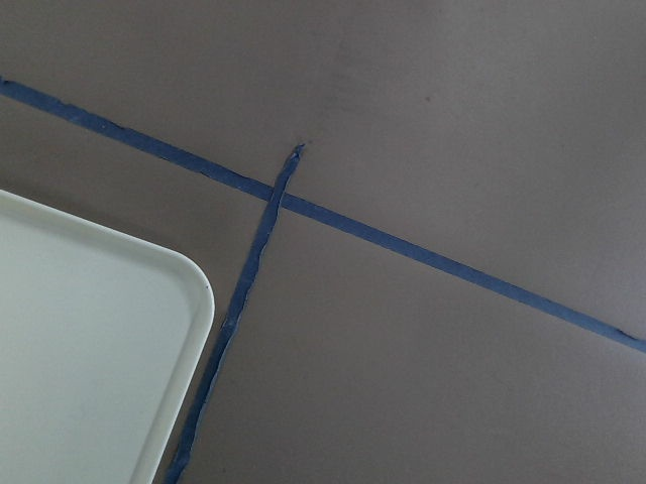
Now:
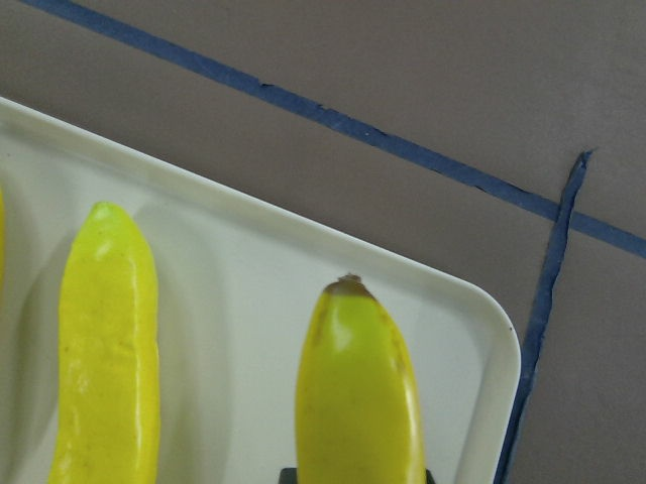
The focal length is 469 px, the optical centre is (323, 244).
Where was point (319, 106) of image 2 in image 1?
[59, 101]
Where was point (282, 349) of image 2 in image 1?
[16, 306]
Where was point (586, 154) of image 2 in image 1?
[300, 147]
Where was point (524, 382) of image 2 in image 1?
[228, 328]
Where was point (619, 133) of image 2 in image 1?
[330, 129]
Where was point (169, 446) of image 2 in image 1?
out of view
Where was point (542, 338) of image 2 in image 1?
[249, 293]
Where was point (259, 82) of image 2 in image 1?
[3, 79]
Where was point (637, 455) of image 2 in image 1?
[320, 379]
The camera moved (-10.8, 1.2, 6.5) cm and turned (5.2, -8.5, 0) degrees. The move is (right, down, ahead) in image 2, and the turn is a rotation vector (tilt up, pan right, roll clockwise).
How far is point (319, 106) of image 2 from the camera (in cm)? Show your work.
Same point in image 1: (59, 101)
Lens distortion: small
With the camera's turn undone = (59, 101) rotated by (-5.2, 8.5, 0) degrees = (149, 154)
Parallax in x = 149 - 319 = -170 px
Pixels from centre = 149 - 323 = -174 px
Depth = (focal length × move right - pixels from centre × move ahead) / parallax = (469 × (-10.8) - (-174) × 6.5) / (-170) = (-5065.2 - (-1131)) / (-170) = -3934.2 / (-170) = 23.1 cm
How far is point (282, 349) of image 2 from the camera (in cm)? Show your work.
Same point in image 1: (16, 306)
Lens distortion: small
With the camera's turn undone = (16, 306) rotated by (-5.2, 8.5, 0) degrees = (103, 343)
Parallax in x = 103 - 282 = -179 px
Pixels from centre = 103 - 323 = -220 px
Depth = (focal length × move right - pixels from centre × move ahead) / parallax = (469 × (-10.8) - (-220) × 6.5) / (-179) = (-5065.2 - (-1430)) / (-179) = -3635.2 / (-179) = 20.3 cm
